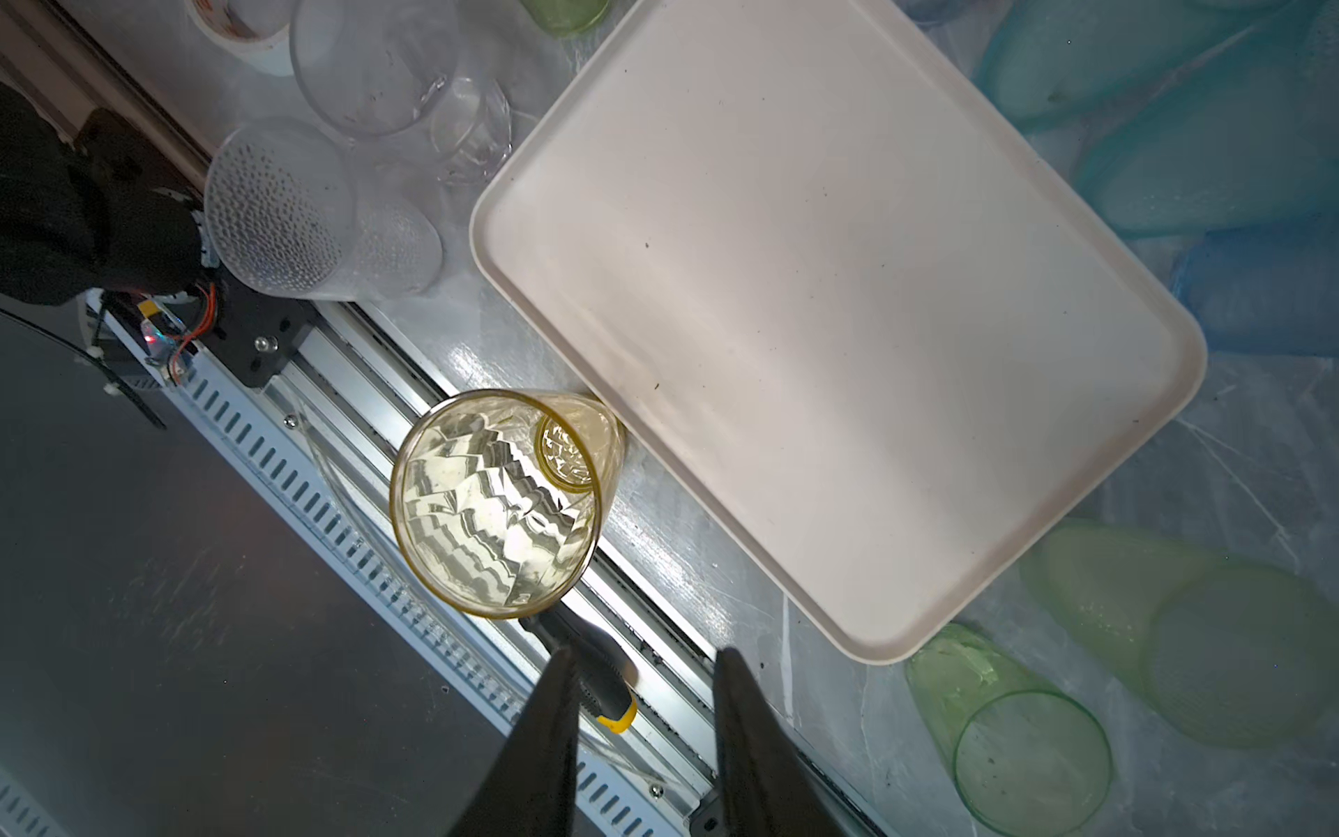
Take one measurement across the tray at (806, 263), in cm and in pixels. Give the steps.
Real size ~ 38.5 cm
Opposite edges: (602, 47), (1052, 523)
Apparent size = sqrt((1052 - 602)**2 + (523 - 47)**2) = 655 px
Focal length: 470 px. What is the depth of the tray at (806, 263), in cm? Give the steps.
Distance from the camera = focal length * real size / apparent size = 470 * 38.5 / 655 = 27.6 cm
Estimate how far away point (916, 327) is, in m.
0.289
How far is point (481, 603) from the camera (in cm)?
18.2
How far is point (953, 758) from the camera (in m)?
0.231
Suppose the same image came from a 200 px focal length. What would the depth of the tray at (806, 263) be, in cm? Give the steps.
Distance from the camera = focal length * real size / apparent size = 200 * 38.5 / 655 = 11.8 cm
